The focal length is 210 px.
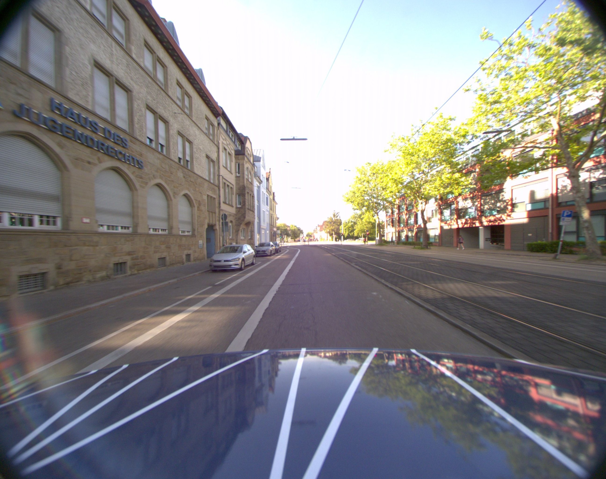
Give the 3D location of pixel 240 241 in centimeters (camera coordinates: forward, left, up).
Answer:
(2533, 753, 7)

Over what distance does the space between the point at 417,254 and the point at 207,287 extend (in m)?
17.9

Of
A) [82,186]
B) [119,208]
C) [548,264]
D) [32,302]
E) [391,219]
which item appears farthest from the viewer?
[391,219]

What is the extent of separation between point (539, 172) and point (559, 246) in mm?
5843

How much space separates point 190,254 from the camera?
48.6 ft

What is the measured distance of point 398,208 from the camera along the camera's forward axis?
4762 cm

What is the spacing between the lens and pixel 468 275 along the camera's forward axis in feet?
26.1

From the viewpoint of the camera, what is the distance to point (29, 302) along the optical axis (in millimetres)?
6089

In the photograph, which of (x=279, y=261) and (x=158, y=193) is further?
(x=279, y=261)

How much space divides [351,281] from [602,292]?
20.8 ft

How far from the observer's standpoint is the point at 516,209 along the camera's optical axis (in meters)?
21.2

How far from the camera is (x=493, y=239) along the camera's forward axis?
3018cm

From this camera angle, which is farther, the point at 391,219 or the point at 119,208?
the point at 391,219

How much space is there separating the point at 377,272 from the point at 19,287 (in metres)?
11.7

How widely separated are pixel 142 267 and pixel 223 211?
11.1 meters

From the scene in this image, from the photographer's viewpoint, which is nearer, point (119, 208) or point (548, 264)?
point (119, 208)

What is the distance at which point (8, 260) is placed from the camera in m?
5.78

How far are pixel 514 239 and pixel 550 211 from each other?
163 inches

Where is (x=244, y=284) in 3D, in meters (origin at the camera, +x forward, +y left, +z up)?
(8.51, 2.39, -1.69)

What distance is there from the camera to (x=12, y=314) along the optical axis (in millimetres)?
5203

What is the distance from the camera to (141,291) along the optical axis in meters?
7.44

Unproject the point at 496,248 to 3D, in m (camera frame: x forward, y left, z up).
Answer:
(25.11, -22.69, -0.72)

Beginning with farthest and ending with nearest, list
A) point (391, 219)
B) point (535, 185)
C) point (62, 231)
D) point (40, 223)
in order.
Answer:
point (391, 219), point (535, 185), point (62, 231), point (40, 223)
